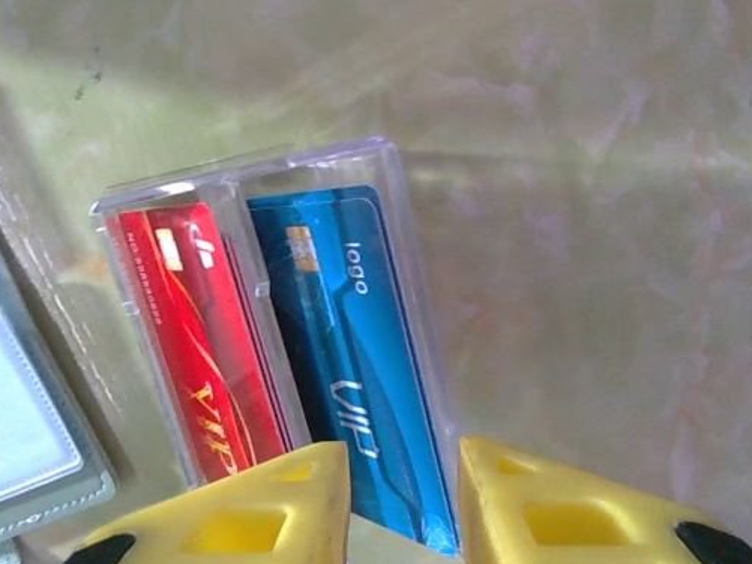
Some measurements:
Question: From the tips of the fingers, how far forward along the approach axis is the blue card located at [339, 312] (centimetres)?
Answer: 4.4 centimeters from the fingertips.

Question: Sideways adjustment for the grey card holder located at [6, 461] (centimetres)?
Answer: Maybe 11.9 centimeters left.

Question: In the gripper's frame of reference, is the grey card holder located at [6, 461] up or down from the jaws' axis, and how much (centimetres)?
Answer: Move the gripper 6.3 centimeters down.

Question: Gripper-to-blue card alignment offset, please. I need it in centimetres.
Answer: Correction is 1.4 centimeters left and 0.1 centimeters up.

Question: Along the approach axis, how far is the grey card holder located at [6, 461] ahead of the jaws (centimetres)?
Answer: I'd say 6.1 centimeters.

